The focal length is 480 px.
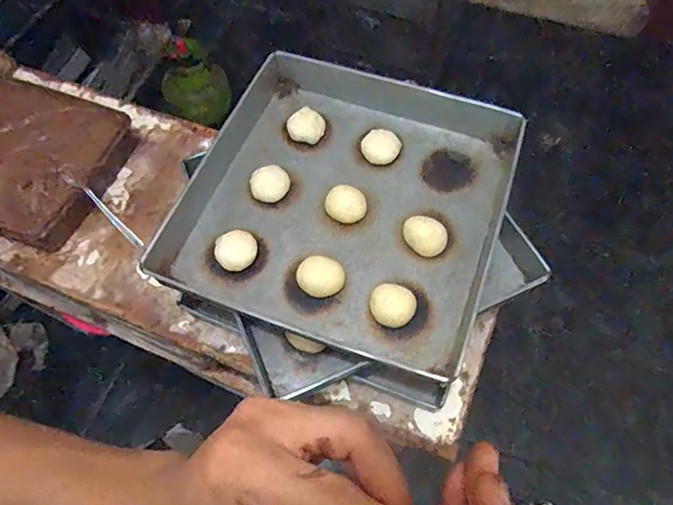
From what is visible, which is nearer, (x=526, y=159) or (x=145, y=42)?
(x=145, y=42)

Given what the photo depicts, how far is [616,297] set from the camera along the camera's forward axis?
5.076 feet

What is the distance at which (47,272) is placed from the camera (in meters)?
0.83

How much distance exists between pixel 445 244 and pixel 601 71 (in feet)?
6.21

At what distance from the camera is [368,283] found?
65.2 cm

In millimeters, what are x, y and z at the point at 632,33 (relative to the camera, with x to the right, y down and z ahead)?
(1246, -920, 1965)

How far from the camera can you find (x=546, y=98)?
82.85 inches

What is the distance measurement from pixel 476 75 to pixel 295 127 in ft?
4.73

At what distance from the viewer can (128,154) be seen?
909 mm

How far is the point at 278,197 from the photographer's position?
2.336 ft

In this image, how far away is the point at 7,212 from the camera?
811 millimetres

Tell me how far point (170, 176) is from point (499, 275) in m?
0.60

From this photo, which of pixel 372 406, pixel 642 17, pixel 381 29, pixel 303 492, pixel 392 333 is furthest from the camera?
pixel 642 17

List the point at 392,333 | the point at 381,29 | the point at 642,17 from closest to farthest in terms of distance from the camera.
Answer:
the point at 392,333 → the point at 381,29 → the point at 642,17

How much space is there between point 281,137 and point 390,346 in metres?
0.39

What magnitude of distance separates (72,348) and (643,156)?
224.2 centimetres

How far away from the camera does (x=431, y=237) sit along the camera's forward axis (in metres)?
0.64

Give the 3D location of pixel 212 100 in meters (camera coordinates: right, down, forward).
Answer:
(-0.491, -0.603, 1.907)

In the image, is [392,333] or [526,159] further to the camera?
[526,159]

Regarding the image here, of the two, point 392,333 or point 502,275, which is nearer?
point 392,333

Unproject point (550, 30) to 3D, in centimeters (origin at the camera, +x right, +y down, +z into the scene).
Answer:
(88.7, -91.6, 194.3)

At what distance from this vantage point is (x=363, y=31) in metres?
1.65

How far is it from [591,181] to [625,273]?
44.9 centimetres
